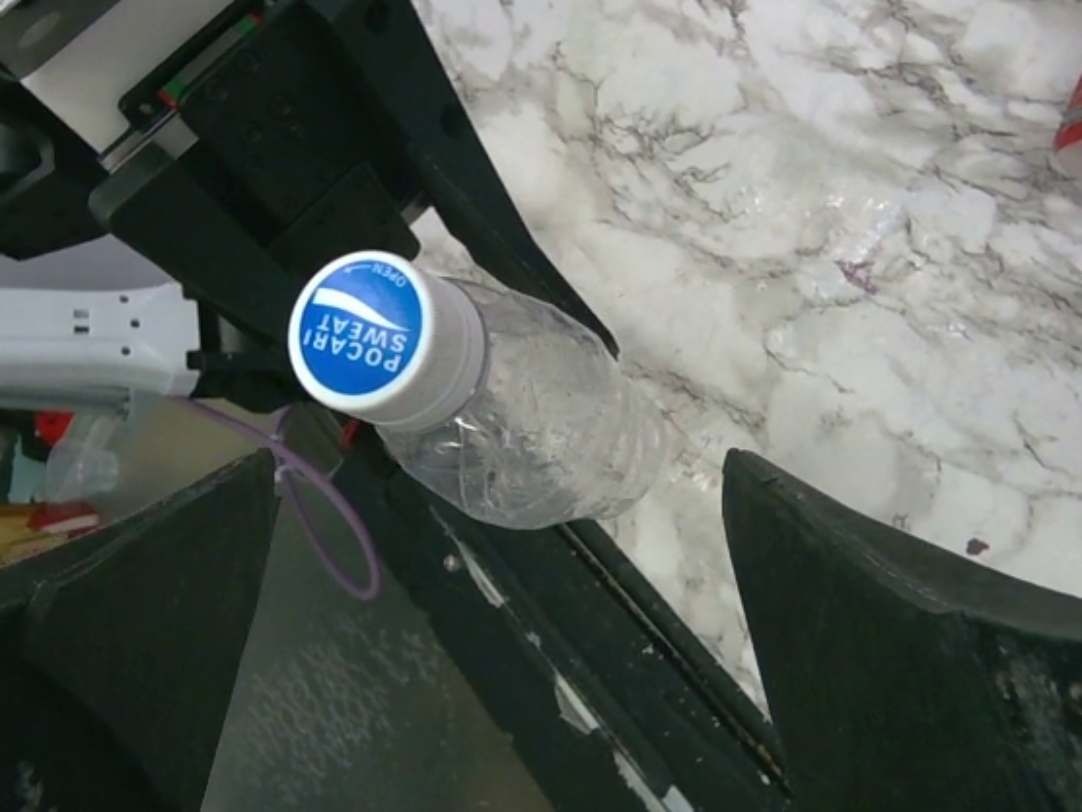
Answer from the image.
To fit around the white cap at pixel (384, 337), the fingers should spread 3.6 cm.
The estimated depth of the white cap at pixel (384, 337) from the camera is 12.9 cm.
